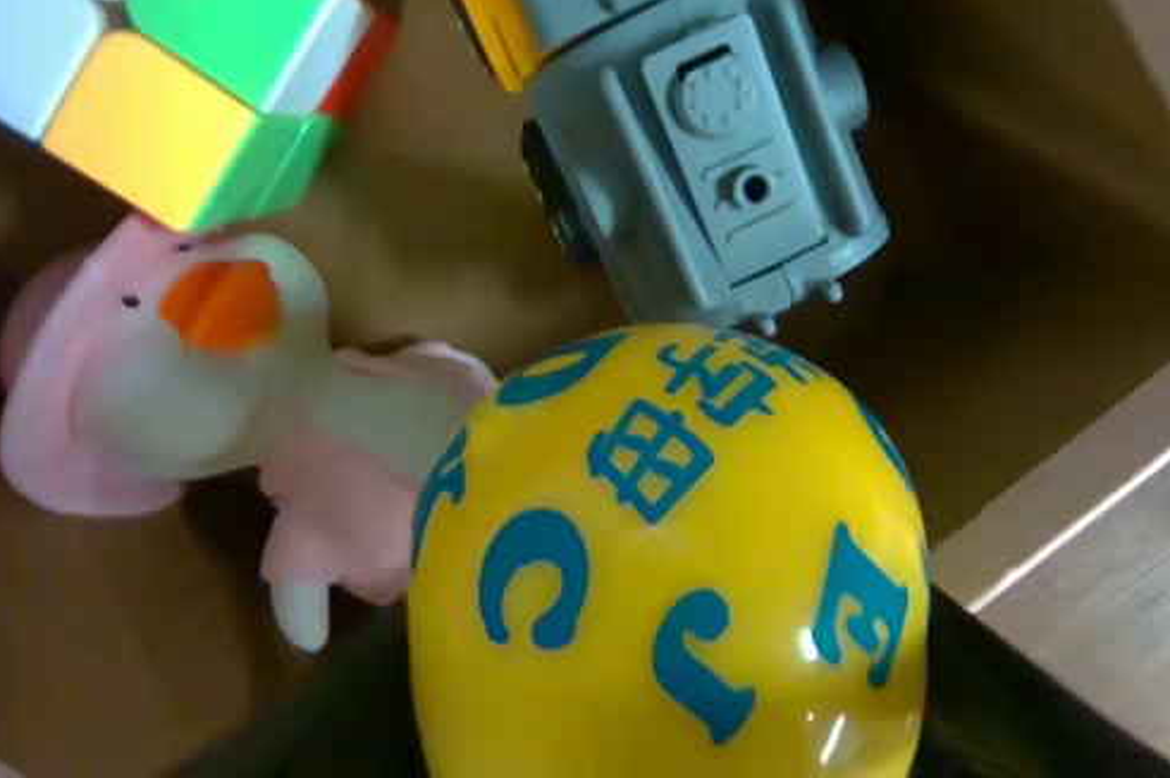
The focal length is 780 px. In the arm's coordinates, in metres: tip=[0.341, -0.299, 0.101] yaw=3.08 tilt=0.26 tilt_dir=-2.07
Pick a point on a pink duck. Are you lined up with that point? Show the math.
Pink duck: pixel (175, 373)
Where the gripper would land: (628, 390)
Gap right in the picture ≈ -0.082 m
Gap up in the picture ≈ 0.019 m
Picture right, in the arm's axes = (cos(yaw), sin(yaw)) = (cos(3.08), sin(3.08)) = (-0.998, 0.062)
Picture up, in the arm's axes = (-sin(yaw), cos(yaw)) = (-0.062, -0.998)
Move = gap right × picture right + gap up × picture up = -0.082 × (-0.998, 0.062) + 0.019 × (-0.062, -0.998) = (0.081, -0.024) m
New position = tip + move = (0.341, -0.299) + (0.081, -0.024) = (0.422, -0.323) m
Length of the move = √(0.081² + (-0.024)²) = 0.084 m
Lined up (within 0.02 m)? 0.084 ≥ 0.02, so no
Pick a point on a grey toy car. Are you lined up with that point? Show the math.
Grey toy car: pixel (688, 122)
Where the gripper would land: (628, 390)
Gap right in the picture ≈ 0.006 m
Gap up in the picture ≈ 0.061 m
Picture right, in the arm's axes = (cos(yaw), sin(yaw)) = (cos(3.08), sin(3.08)) = (-0.998, 0.062)
Picture up, in the arm's axes = (-sin(yaw), cos(yaw)) = (-0.062, -0.998)
Move = gap right × picture right + gap up × picture up = 0.006 × (-0.998, 0.062) + 0.061 × (-0.062, -0.998) = (-0.010, -0.061) m
New position = tip + move = (0.341, -0.299) + (-0.010, -0.061) = (0.331, -0.360) m
Length of the move = √((-0.010)² + (-0.061)²) = 0.062 m
Lined up (within 0.02 m)? 0.062 ≥ 0.02, so no
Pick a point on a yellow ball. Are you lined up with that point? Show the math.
Yellow ball: pixel (664, 552)
Where the gripper would land: (628, 390)
Gap right in the picture ≈ -0.002 m
Gap up in the picture ≈ 0.022 m (measured parallel to the ground, though from here the point appears below the landing spot)
Picture right, in the arm's axes = (cos(yaw), sin(yaw)) = (cos(3.08), sin(3.08)) = (-0.998, 0.062)
Picture up, in the arm's axes = (-sin(yaw), cos(yaw)) = (-0.062, -0.998)
Move = gap right × picture right + gap up × picture up = -0.002 × (-0.998, 0.062) + 0.022 × (-0.062, -0.998) = (0.001, -0.022) m
New position = tip + move = (0.341, -0.299) + (0.001, -0.022) = (0.342, -0.321) m
Length of the move = √(0.001² + (-0.022)²) = 0.022 m
Lined up (within 0.02 m)? 0.022 ≥ 0.02, so no
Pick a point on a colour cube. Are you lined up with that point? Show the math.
Colour cube: pixel (139, 39)
Where the gripper would land: (628, 390)
Gap right in the picture ≈ -0.079 m
Gap up in the picture ≈ 0.074 m
Picture right, in the arm's axes = (cos(yaw), sin(yaw)) = (cos(3.08), sin(3.08)) = (-0.998, 0.062)
Picture up, in the arm's axes = (-sin(yaw), cos(yaw)) = (-0.062, -0.998)
Move = gap right × picture right + gap up × picture up = -0.079 × (-0.998, 0.062) + 0.074 × (-0.062, -0.998) = (0.074, -0.079) m
New position = tip + move = (0.341, -0.299) + (0.074, -0.079) = (0.415, -0.378) m
Length of the move = √(0.074² + (-0.079)²) = 0.108 m
Lined up (within 0.02 m)? 0.108 ≥ 0.02, so no
